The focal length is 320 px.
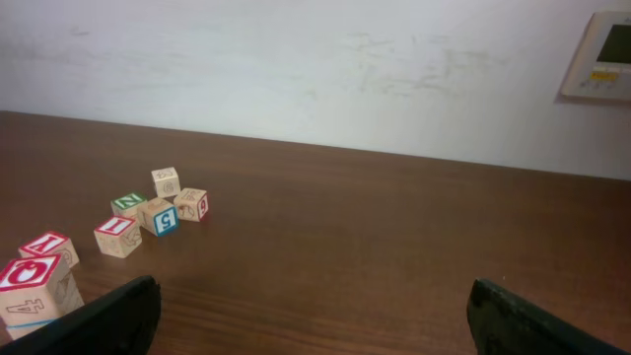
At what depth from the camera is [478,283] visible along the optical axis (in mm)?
91

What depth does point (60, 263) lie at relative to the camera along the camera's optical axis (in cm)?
21.5

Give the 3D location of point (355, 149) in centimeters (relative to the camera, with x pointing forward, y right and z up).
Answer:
(64.3, 8.6, 5.4)

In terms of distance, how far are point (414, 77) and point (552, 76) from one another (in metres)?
0.223

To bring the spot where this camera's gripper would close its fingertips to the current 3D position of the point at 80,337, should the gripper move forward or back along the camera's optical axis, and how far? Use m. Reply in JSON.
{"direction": "back", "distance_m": 0.031}

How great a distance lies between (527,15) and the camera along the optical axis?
491mm

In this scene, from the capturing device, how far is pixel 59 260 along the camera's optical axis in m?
0.214

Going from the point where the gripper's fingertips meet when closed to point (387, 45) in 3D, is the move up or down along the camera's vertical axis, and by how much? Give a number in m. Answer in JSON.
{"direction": "up", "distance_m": 0.256}

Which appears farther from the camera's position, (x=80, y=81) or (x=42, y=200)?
(x=80, y=81)

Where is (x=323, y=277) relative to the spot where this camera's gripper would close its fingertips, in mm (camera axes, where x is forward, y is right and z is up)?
(242, 12, -72)

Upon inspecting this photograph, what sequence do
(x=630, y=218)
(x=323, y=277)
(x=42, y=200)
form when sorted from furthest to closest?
1. (x=630, y=218)
2. (x=42, y=200)
3. (x=323, y=277)

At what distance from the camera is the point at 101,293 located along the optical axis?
29.9 cm

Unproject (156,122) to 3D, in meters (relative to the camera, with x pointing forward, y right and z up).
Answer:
(0.678, -0.333, 0.114)

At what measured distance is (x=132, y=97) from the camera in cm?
65.6

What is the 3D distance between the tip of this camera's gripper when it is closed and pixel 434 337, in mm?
241

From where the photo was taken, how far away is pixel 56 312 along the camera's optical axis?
0.207m

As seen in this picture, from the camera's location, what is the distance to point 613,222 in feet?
1.537

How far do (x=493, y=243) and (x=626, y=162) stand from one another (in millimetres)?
397

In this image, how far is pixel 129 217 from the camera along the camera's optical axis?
374 millimetres

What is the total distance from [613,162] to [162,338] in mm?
765

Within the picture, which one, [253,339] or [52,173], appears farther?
[52,173]

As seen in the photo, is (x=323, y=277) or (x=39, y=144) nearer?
(x=323, y=277)

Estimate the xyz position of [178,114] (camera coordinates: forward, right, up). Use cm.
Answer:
(66.1, -27.7, 12.7)

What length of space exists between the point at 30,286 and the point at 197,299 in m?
0.134

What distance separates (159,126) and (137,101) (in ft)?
0.213

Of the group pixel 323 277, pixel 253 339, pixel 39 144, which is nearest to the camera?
pixel 253 339

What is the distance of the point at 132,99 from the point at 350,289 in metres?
0.597
